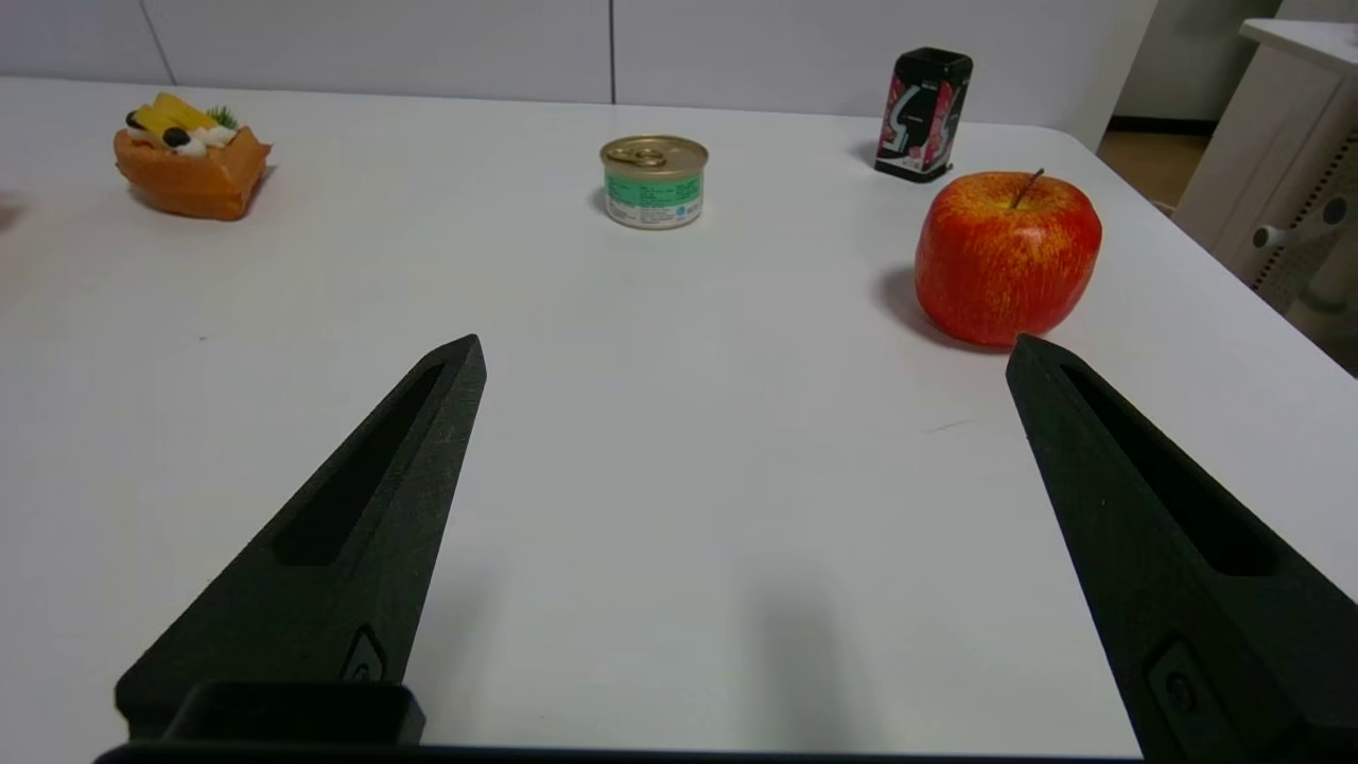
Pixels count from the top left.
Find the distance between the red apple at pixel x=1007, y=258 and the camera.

0.289 m

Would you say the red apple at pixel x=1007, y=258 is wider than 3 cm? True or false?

true

